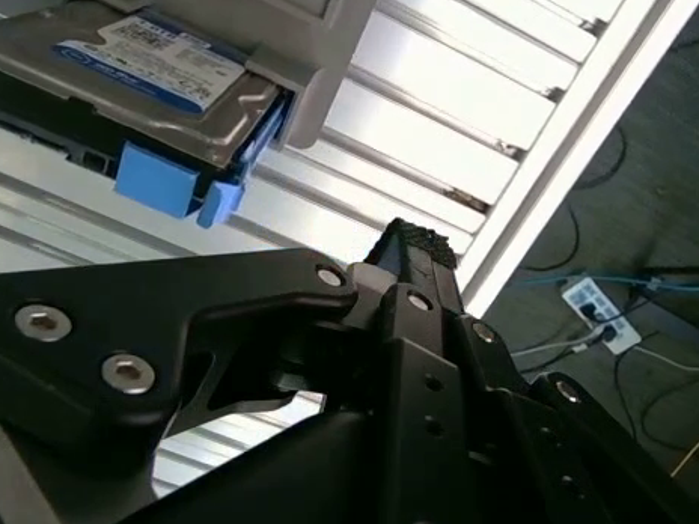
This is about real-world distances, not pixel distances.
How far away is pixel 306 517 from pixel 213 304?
36 millimetres

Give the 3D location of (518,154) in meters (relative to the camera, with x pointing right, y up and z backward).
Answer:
(0.104, 0.066, -0.365)

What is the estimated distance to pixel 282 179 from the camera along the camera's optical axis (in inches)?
15.08

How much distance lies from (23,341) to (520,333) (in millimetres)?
1445

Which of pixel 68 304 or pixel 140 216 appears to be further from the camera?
pixel 140 216

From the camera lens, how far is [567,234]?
50.74 inches

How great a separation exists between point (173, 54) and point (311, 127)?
9.5 centimetres

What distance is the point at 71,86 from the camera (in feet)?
0.697

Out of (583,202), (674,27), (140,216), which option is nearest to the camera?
(674,27)

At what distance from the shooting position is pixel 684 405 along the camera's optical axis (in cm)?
147.9

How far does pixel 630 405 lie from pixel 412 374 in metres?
1.619

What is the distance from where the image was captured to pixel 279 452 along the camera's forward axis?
7.6 centimetres

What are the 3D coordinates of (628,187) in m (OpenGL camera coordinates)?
(0.581, 0.155, -1.224)

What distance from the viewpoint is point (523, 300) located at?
4.540 feet

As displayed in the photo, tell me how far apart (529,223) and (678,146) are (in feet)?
3.223

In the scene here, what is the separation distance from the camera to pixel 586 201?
1.248 meters

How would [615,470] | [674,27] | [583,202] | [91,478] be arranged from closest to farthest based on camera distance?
[91,478], [615,470], [674,27], [583,202]

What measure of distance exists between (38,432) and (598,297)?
1.407m

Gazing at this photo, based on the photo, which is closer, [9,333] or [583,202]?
[9,333]

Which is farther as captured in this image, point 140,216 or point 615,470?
point 140,216

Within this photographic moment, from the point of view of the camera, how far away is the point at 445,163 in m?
0.369

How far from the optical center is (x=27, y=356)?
0.069 metres

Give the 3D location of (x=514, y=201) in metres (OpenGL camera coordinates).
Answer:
(0.104, 0.038, -0.376)
